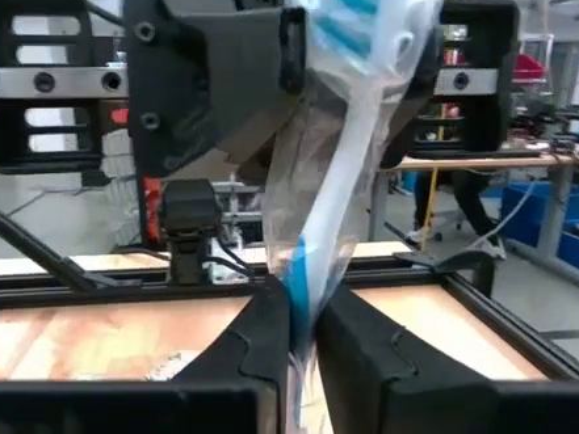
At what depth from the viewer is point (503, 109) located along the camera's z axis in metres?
0.169

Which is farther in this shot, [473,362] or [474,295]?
[474,295]

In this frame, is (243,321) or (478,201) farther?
(478,201)

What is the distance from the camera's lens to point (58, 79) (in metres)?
0.130

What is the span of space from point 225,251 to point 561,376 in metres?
0.416

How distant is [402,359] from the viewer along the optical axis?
6.5 cm

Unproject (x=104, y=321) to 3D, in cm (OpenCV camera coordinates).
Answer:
(-23.1, 13.1, 51.1)

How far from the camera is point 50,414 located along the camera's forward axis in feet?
0.110

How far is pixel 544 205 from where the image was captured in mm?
2989

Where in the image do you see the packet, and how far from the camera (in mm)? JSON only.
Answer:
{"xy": [345, 180], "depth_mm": 94}

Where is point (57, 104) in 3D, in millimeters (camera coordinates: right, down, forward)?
(-78, -38, 137)

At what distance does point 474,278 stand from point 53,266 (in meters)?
0.589

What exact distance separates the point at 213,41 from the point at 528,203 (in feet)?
11.242

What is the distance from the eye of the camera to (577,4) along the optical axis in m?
4.842

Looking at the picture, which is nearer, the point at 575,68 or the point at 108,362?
the point at 108,362

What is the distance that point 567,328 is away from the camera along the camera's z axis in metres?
2.168

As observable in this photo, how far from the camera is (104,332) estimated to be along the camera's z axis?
19.23 inches

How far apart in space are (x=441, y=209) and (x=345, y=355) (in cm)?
354.4
